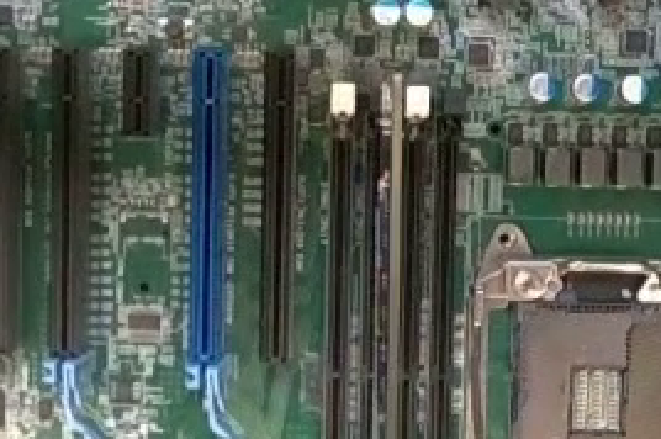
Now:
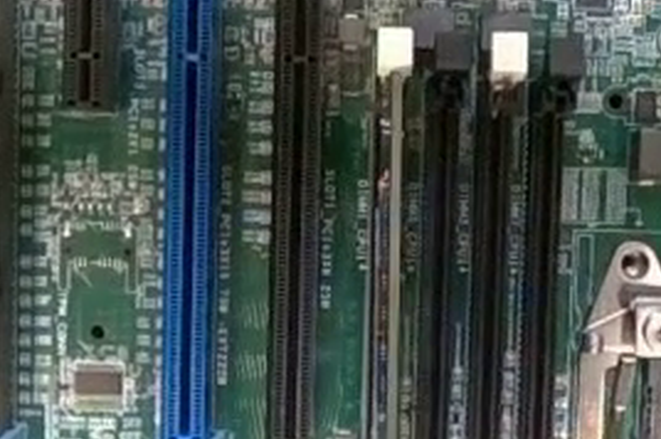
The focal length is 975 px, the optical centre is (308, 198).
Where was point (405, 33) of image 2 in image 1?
[350, 86]
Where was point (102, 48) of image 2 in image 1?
[149, 94]
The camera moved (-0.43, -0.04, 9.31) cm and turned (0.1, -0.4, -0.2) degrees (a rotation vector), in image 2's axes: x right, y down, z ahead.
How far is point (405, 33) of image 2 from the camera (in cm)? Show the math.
Same point in image 1: (350, 86)
Lens distortion: small
Corrected for the turn = (350, 86) rotated by (-0.1, 0.4, 0.2) degrees = (357, 88)
Disparity in y = 88 - 33 = 55 px
Pixels from centre = 88 - 198 = -110 px
Depth = (focal length * move down - pixels from centre * move ahead) / disparity = (975 * (-0.04) - (-110) * 9.31) / 55 = (-39 - (-1024.1)) / 55 = 985.1 / 55 = 17.9 cm
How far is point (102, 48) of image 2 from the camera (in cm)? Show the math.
Same point in image 1: (149, 94)
Lens distortion: small
Corrected for the turn = (149, 94) rotated by (-0.1, 0.4, 0.2) degrees = (156, 95)
Disparity in x = 156 - 102 = 54 px
Pixels from centre = 156 - 308 = -152 px
Depth = (focal length * move right - pixels from centre * move ahead) / disparity = (975 * (-0.43) - (-152) * 9.31) / 54 = (-419.25 - (-1415.12)) / 54 = 995.87 / 54 = 18.4 cm
